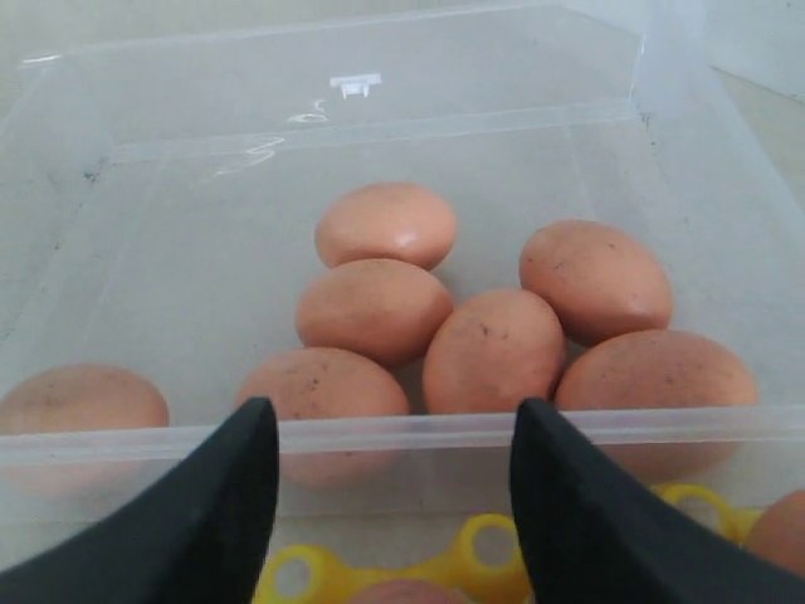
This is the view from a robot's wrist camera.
> Is the box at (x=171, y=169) further left than the gripper is?
yes
> What is the fingertip distance to the brown egg at (x=605, y=286) (mm)?
111
> How far must the jaws travel forward to reach the level of the box (mm)?
257
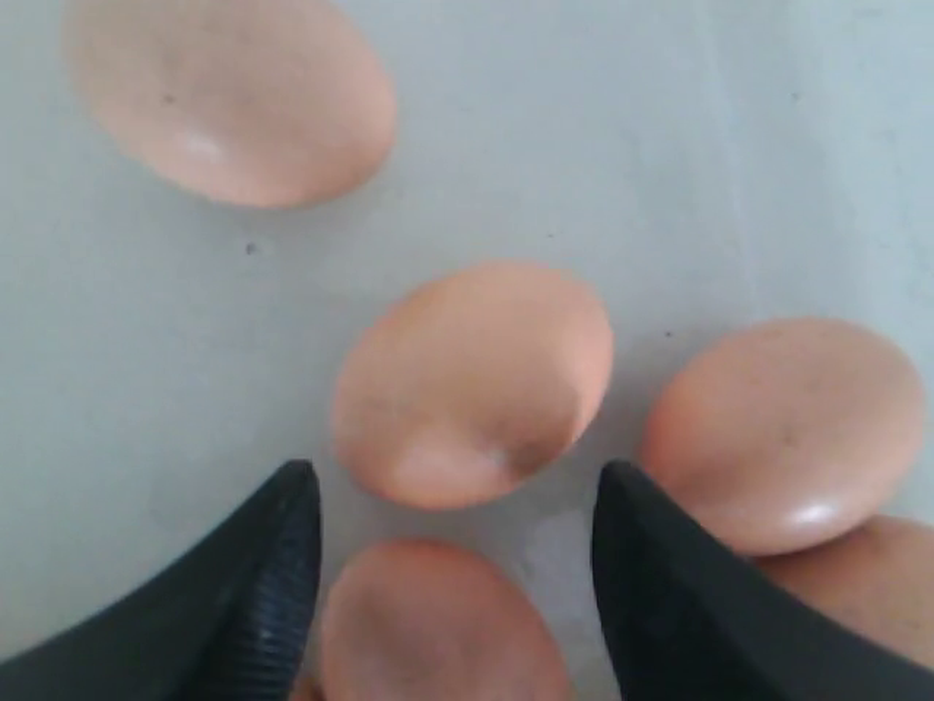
> Is the brown egg at (x=782, y=437) further left than the gripper is?
no
> How far must the jaws travel forward to reach the level of the brown egg at (x=782, y=437) (mm)?
10
